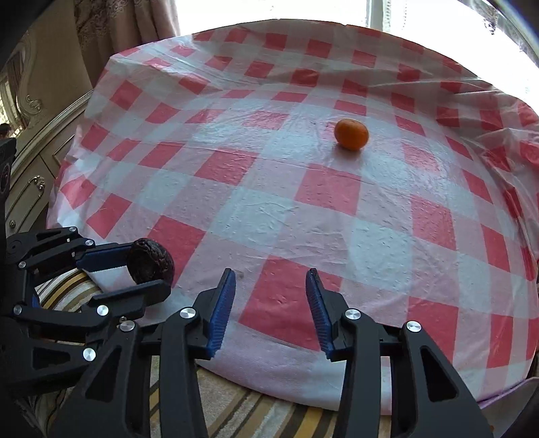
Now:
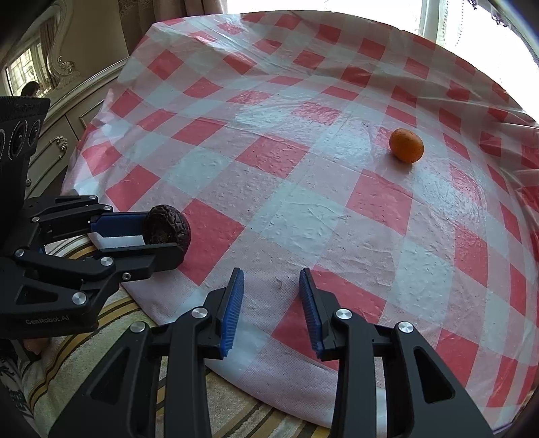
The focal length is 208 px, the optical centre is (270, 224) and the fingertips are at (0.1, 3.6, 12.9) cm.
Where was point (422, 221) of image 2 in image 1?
[373, 200]
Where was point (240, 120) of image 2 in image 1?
[196, 139]
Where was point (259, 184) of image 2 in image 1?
[215, 193]
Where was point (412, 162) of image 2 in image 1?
[359, 149]
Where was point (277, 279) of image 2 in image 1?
[238, 271]
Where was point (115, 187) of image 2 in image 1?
[94, 216]
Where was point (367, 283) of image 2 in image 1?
[320, 264]
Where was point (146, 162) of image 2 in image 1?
[118, 190]
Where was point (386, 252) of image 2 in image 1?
[336, 233]
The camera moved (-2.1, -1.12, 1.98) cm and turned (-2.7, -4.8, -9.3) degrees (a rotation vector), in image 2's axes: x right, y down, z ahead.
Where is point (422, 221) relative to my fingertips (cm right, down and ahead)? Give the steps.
In image 1: (373, 200)
Lens distortion: too large to triangulate
Estimated depth ≈ 14.9 cm
Right of the camera ≈ 13.5 cm
Down from the camera ≈ -0.2 cm
From the fingertips = (right, down, depth) − fingertips = (13.5, -0.2, 14.9) − (0.1, 3.6, 12.9) = (13.4, -3.8, 2.0) cm
Between the fingers? no
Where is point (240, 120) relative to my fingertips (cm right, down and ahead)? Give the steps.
In image 1: (196, 139)
Lens distortion: too large to triangulate
Estimated depth ≈ 24.1 cm
Right of the camera ≈ -3.9 cm
Down from the camera ≈ -13.2 cm
From the fingertips = (right, down, depth) − fingertips = (-3.9, -13.2, 24.1) − (0.1, 3.6, 12.9) = (-4.0, -16.8, 11.2) cm
Between the fingers? no
